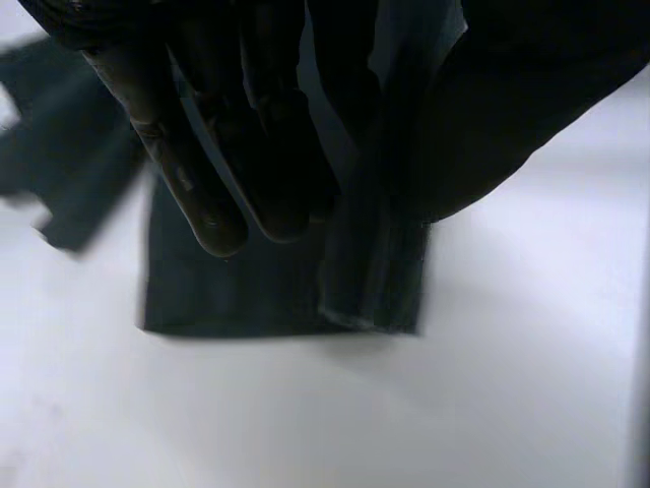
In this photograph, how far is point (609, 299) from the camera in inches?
8.77

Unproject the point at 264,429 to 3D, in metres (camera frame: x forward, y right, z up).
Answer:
(0.229, -0.035, -0.105)

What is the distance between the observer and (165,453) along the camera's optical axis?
0.231m

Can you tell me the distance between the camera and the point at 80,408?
259 millimetres

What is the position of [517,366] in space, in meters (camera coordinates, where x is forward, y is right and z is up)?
(0.218, 0.105, -0.066)

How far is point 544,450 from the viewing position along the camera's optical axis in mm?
202

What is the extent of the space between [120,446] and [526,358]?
24.4 cm

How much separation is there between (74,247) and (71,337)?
0.244ft

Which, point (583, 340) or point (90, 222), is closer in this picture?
point (583, 340)

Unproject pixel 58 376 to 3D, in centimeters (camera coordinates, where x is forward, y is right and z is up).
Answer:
(27.5, -18.6, -9.0)

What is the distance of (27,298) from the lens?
0.314m

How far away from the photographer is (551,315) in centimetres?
22.4

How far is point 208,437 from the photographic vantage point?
22.8 cm

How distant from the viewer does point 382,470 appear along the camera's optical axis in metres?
0.213

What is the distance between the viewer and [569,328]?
220mm

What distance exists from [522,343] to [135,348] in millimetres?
242

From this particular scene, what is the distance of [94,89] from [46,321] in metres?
0.225

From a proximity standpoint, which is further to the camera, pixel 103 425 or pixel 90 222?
pixel 90 222

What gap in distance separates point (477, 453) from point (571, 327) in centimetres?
8.6

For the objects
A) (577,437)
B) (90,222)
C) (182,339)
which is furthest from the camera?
(90,222)

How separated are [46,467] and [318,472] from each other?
17.6cm

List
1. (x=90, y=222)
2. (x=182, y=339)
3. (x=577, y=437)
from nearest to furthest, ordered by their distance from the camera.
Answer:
1. (x=577, y=437)
2. (x=182, y=339)
3. (x=90, y=222)

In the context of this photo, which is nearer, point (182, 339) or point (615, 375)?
point (615, 375)
